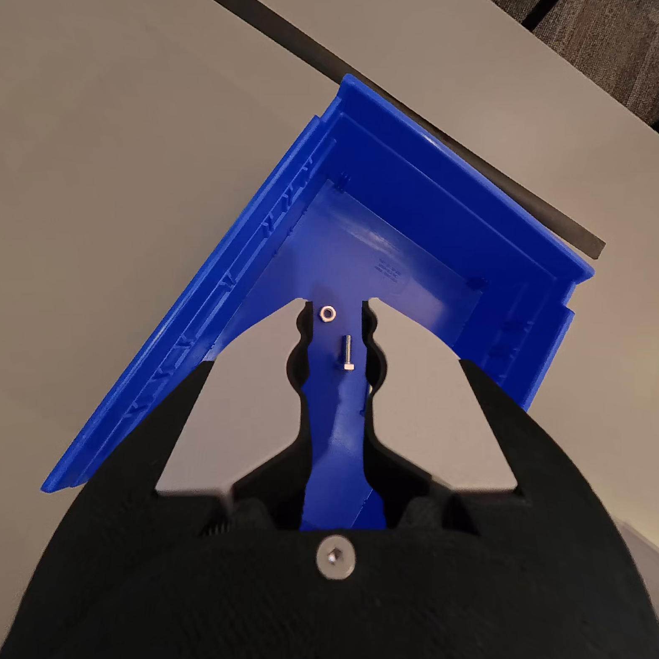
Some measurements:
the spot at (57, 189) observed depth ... 26.6 cm.
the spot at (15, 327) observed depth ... 25.9 cm.
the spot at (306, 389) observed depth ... 29.3 cm.
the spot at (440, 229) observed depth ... 27.7 cm.
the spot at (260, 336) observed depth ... 10.6 cm.
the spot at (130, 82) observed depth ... 27.6 cm.
